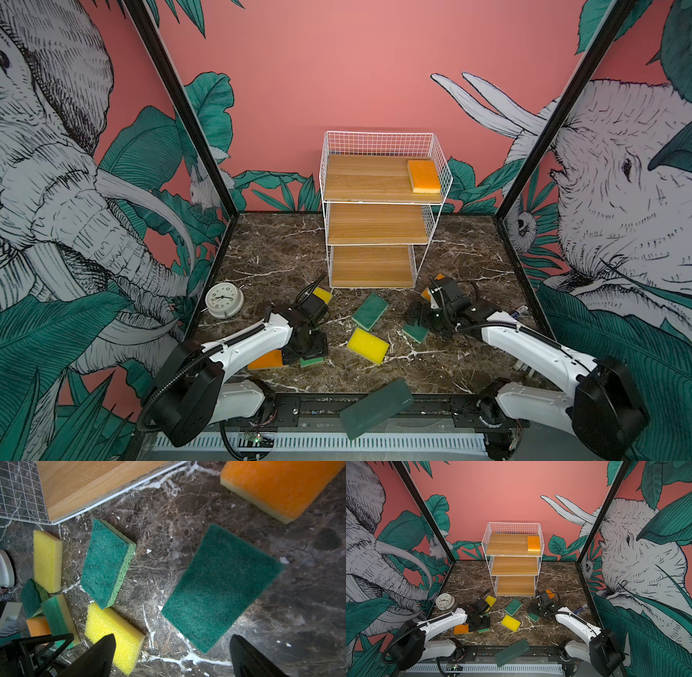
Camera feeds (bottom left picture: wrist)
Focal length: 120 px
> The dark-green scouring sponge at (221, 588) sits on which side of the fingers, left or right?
Right, no doubt.
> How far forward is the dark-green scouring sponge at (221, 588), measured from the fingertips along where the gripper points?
Around 0.04 metres to go.
